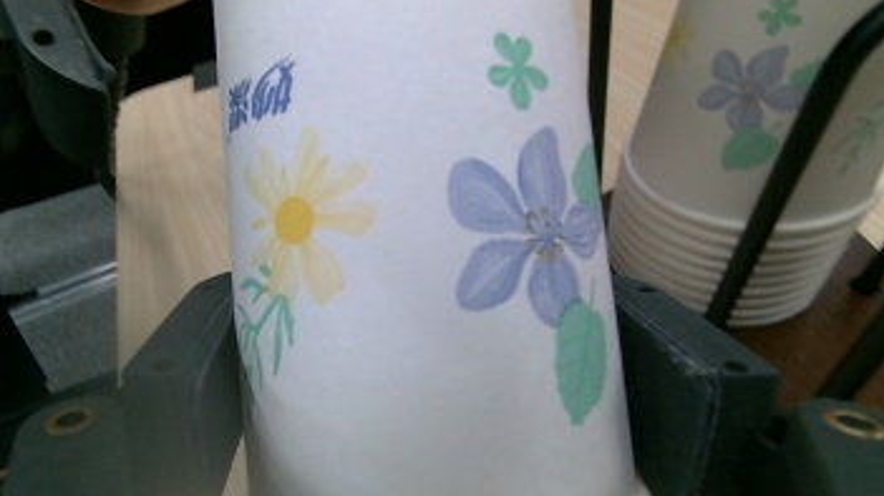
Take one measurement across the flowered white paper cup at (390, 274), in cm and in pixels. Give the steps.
True span ~ 4.5 cm
Edges: (232, 283), (607, 264)
Apparent span = sqrt((607 - 232)**2 + (283 - 264)**2) = 375 px
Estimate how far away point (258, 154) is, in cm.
6.3
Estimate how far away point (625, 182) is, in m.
0.19
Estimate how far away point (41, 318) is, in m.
1.30
